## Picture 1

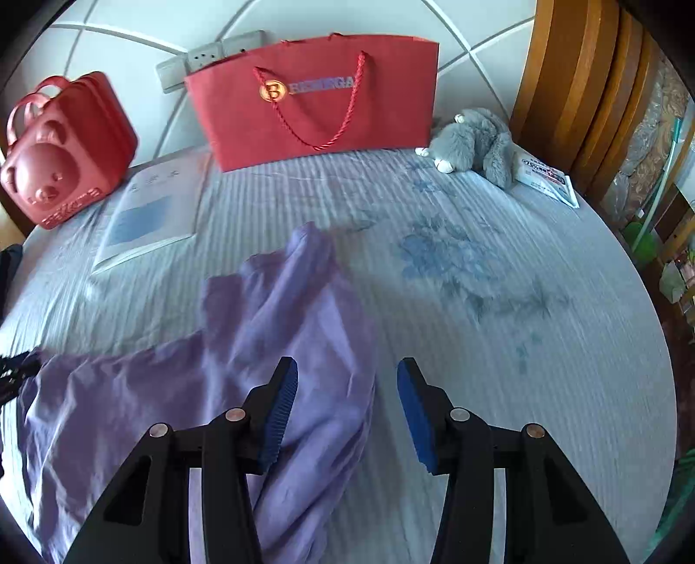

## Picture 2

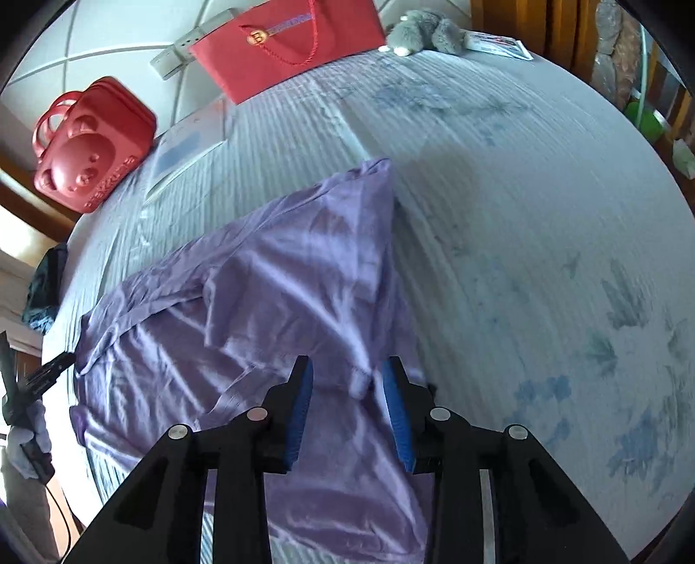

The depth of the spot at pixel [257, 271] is 17.8 centimeters.
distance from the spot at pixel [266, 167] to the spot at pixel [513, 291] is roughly 25.4 centimeters
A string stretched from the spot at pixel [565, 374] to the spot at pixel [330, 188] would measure 20.7 centimeters.
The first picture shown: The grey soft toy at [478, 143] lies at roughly 25.8 centimeters from the camera.
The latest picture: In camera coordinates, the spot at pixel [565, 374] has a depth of 12.4 centimeters.
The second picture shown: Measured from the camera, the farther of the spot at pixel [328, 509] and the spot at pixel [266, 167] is the spot at pixel [266, 167].
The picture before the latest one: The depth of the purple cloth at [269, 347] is 17.6 centimeters.
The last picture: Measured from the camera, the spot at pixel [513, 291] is 15.1 centimeters away.
